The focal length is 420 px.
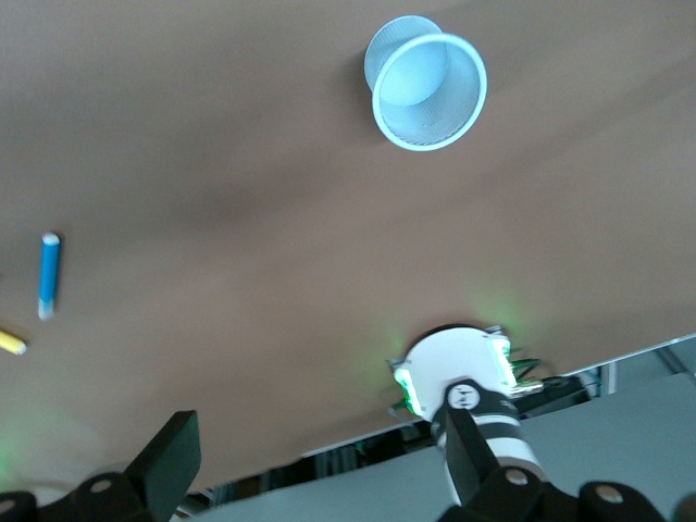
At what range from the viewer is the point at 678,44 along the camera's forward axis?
41.5 cm

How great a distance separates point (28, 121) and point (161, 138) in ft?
0.385

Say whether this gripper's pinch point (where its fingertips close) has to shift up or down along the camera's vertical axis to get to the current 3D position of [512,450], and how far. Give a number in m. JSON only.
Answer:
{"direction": "down", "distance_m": 0.168}

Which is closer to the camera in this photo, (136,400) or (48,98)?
(48,98)

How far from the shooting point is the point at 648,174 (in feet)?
1.672

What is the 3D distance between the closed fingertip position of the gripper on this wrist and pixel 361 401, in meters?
0.617

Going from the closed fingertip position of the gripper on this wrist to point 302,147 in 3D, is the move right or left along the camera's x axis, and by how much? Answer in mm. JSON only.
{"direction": "left", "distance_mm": 39}

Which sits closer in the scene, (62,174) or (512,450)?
(62,174)

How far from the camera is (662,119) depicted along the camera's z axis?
46.5 cm

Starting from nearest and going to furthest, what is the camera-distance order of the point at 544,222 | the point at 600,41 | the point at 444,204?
the point at 600,41, the point at 444,204, the point at 544,222

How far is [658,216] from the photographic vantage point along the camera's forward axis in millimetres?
554

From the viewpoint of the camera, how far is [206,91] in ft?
1.292

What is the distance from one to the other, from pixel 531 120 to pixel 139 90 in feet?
1.293

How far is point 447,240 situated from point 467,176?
0.299 ft

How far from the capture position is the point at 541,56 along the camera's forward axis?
407 millimetres

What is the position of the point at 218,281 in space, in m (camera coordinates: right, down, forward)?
(-0.170, 0.024, 0.539)

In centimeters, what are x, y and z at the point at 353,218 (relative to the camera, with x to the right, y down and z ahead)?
(0.4, -5.3, 50.2)

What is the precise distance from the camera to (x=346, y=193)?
47.9 cm

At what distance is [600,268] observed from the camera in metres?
0.603

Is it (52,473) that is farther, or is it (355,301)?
(52,473)

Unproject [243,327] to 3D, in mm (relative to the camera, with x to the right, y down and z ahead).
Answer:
(-153, 93, 598)

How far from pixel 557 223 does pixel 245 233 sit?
395 mm

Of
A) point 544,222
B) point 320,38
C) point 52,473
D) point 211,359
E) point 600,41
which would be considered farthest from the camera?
point 52,473

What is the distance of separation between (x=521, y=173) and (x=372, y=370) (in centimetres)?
38.6

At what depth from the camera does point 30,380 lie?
2.025 ft

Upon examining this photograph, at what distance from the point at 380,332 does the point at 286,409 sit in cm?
24.3

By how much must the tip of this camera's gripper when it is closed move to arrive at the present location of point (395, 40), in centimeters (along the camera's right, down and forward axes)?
(4.7, -23.8, 17.1)
